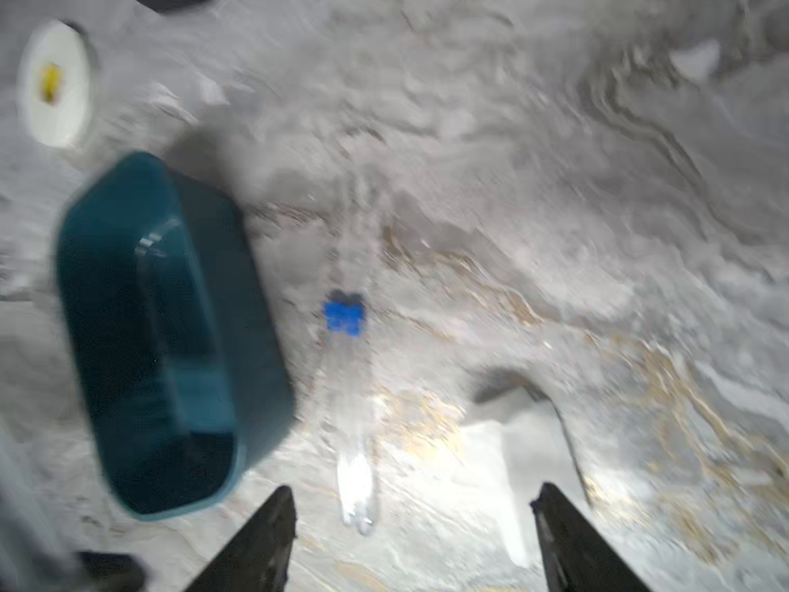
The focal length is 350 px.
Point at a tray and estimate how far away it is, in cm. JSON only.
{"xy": [256, 347], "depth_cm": 26.6}
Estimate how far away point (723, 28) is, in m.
0.18
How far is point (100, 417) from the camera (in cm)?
29.2
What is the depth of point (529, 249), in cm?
22.2
